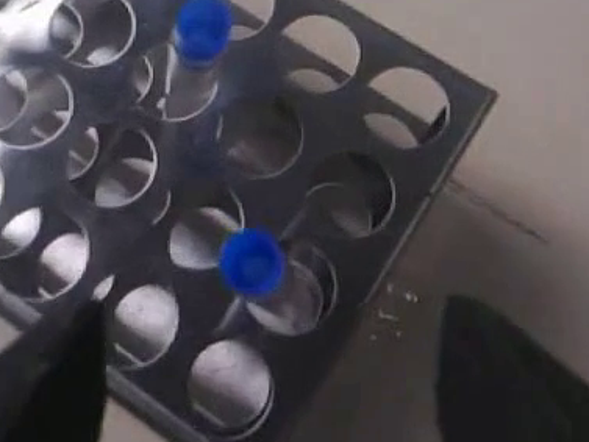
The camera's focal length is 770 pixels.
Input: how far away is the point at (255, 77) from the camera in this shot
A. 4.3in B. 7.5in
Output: B. 7.5in
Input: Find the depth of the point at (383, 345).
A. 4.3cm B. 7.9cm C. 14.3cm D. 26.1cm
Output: D. 26.1cm
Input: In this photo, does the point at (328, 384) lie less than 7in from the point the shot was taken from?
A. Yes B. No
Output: B. No
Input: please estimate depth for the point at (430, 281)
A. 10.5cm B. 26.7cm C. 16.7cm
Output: B. 26.7cm
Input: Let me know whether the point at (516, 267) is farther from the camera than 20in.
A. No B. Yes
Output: A. No
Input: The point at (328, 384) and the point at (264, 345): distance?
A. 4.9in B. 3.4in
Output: B. 3.4in
